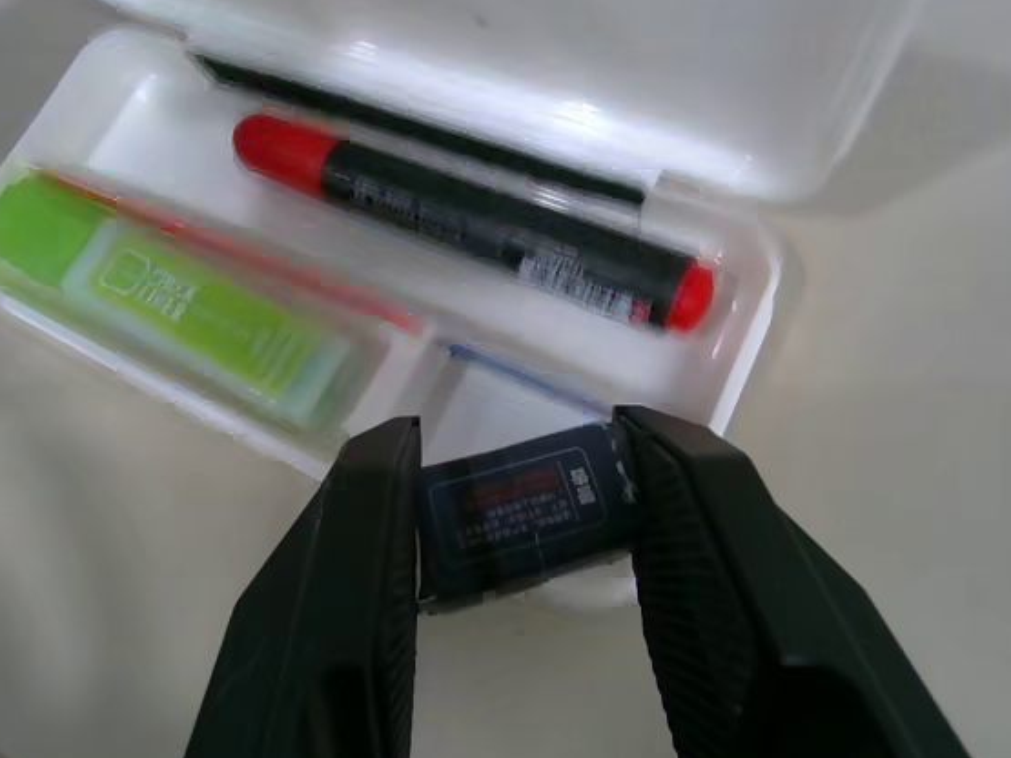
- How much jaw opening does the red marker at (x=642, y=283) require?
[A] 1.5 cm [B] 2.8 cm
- [A] 1.5 cm
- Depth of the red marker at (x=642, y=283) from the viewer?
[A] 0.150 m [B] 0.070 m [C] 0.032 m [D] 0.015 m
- [A] 0.150 m
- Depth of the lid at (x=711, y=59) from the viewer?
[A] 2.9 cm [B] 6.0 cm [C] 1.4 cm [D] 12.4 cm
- [D] 12.4 cm
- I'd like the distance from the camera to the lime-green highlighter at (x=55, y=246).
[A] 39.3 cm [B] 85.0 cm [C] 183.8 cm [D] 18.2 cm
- [D] 18.2 cm
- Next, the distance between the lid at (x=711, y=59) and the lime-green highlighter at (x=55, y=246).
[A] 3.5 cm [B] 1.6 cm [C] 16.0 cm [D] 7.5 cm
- [C] 16.0 cm
